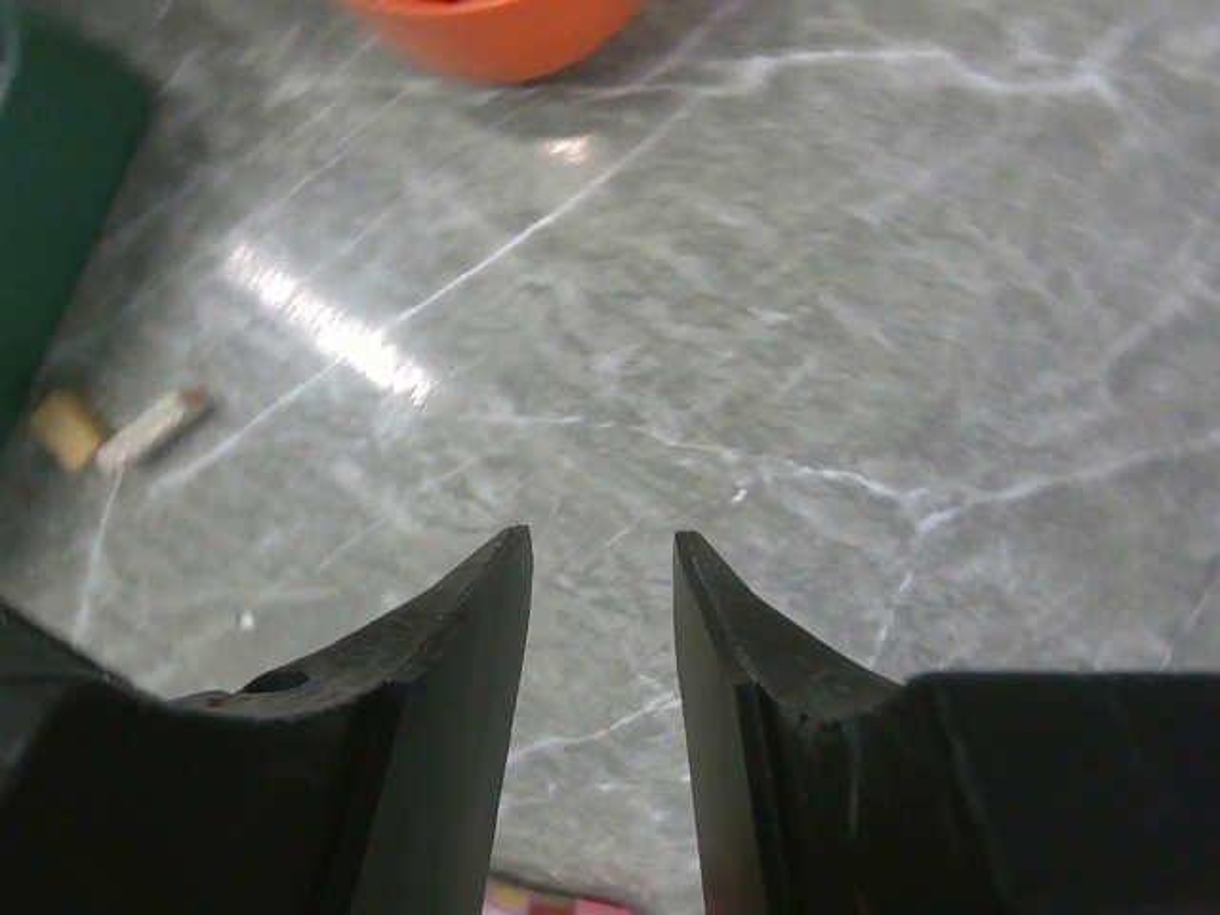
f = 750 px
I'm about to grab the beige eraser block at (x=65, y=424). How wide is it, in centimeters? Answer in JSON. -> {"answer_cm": 3.5}
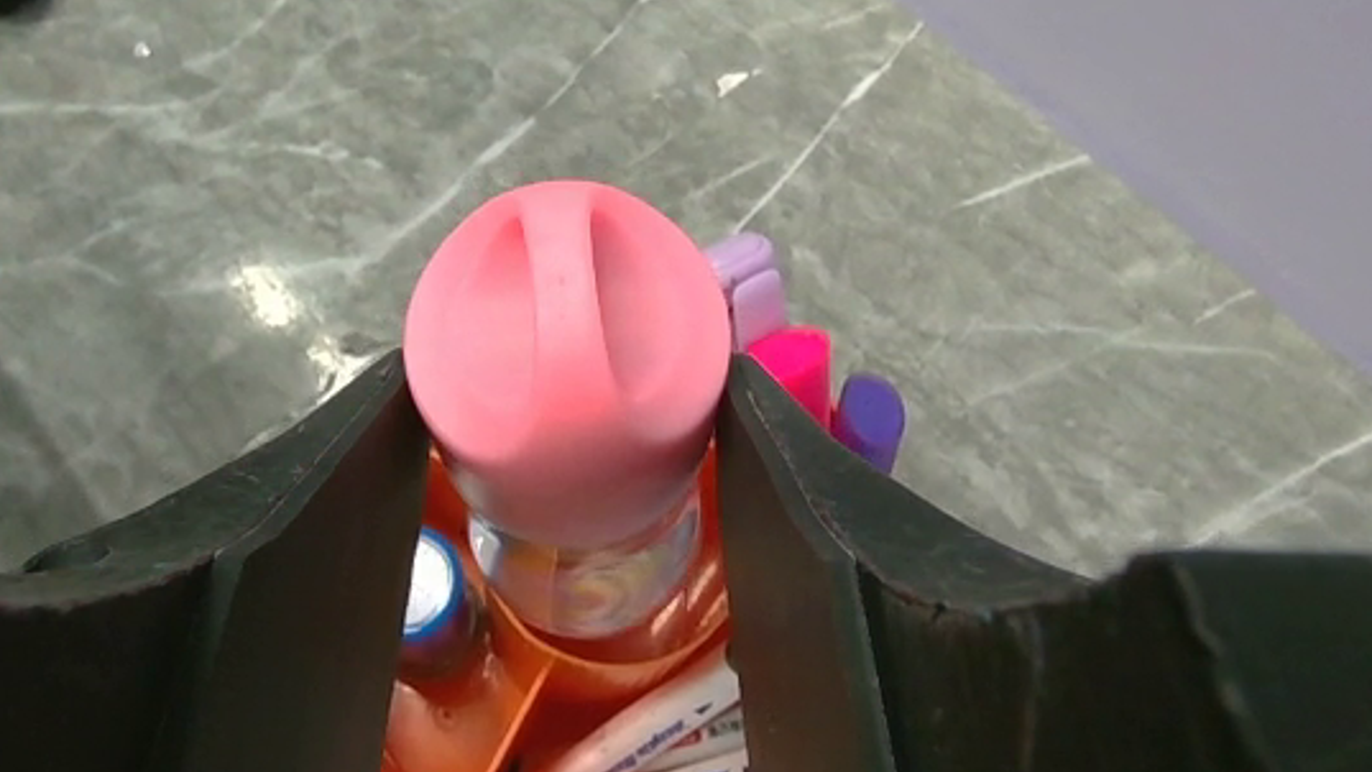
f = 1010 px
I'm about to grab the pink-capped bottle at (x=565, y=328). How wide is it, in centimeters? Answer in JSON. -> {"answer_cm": 3.8}
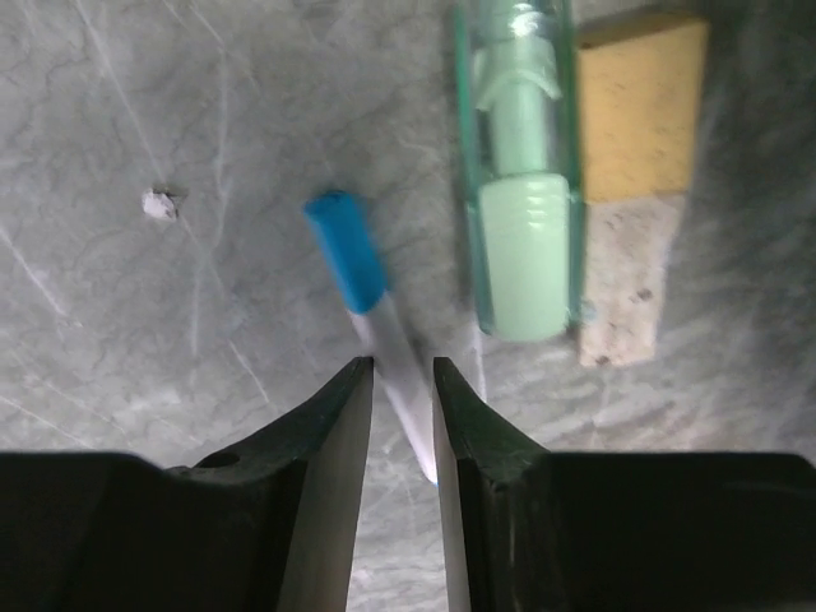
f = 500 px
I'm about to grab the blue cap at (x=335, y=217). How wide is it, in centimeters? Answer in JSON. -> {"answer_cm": 1.2}
